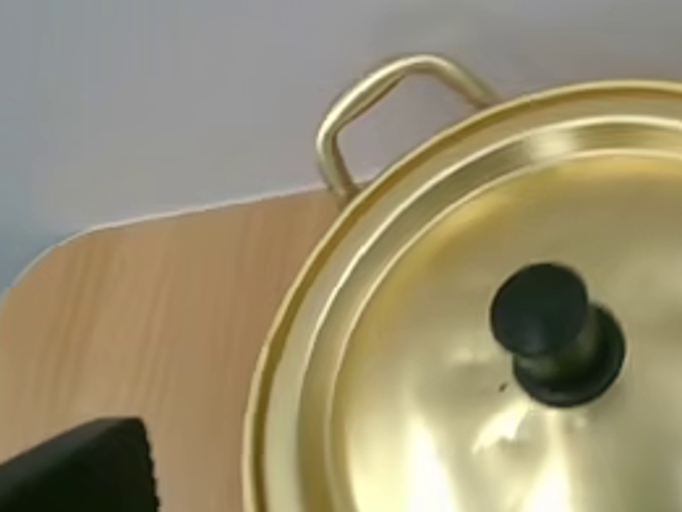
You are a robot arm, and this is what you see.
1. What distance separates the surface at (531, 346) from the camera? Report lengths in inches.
Depth: 8.7 inches.
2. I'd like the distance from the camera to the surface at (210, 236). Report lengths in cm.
It's roughly 43.0 centimetres from the lens.
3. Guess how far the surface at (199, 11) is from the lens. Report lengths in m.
Approximately 0.328 metres.
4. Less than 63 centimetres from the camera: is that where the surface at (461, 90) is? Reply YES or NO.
YES
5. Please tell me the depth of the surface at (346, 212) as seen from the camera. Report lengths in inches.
It's about 11.5 inches away.
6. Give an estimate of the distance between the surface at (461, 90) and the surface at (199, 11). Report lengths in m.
It's about 0.088 metres.
